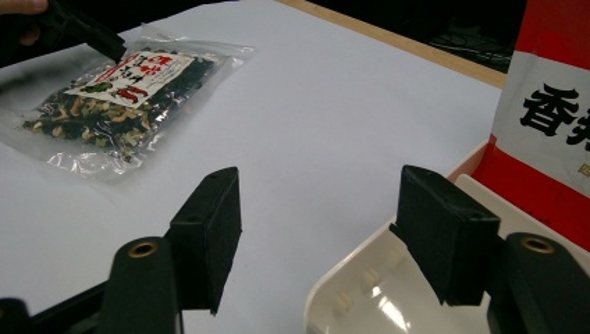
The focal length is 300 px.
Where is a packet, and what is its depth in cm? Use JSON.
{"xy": [95, 127], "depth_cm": 30.3}
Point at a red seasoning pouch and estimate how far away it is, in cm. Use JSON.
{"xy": [533, 169], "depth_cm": 18.7}
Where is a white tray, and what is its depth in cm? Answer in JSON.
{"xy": [372, 297], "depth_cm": 19.8}
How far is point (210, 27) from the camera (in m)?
0.496
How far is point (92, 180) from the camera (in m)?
0.282
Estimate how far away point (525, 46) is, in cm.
18.2
